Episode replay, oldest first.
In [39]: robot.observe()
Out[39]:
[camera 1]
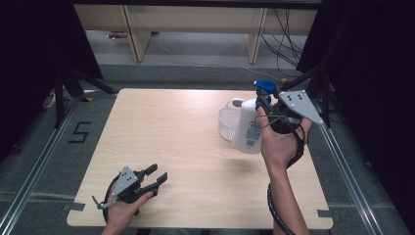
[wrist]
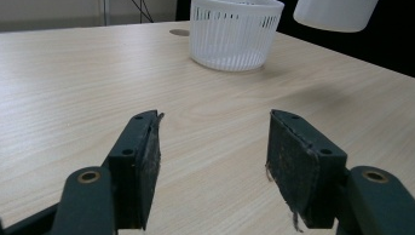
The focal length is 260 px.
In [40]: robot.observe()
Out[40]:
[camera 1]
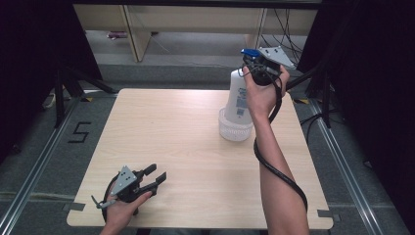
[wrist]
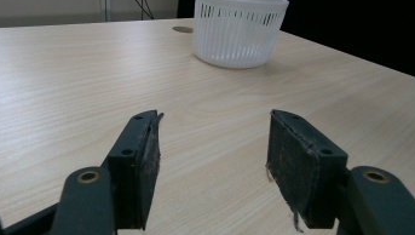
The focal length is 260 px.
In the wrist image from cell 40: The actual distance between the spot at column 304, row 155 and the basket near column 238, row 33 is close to 299 mm.
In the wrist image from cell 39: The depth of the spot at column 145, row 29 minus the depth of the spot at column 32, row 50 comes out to 164 mm.
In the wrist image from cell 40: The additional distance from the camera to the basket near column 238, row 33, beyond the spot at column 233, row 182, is 153 mm.
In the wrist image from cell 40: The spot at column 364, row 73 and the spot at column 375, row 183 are 471 mm apart.
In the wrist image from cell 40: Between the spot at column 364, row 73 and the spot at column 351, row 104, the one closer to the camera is the spot at column 351, row 104.
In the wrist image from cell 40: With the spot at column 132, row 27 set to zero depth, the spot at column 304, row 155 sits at -416 mm.
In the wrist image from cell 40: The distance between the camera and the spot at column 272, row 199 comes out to 190 mm.
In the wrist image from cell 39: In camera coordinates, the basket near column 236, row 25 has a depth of 345 mm.
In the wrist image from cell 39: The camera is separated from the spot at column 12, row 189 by 166 mm.
